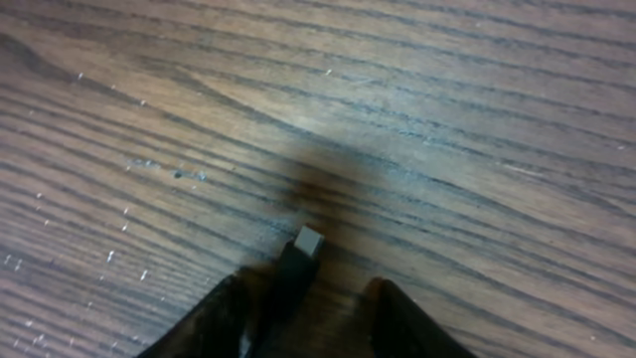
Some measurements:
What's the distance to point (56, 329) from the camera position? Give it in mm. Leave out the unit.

103

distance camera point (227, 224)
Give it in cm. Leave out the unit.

10.3

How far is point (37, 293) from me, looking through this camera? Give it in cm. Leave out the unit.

10.4

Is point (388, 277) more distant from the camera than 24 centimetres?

no

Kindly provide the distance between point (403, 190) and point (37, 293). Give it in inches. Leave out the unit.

4.9

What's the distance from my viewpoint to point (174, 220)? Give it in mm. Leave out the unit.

104

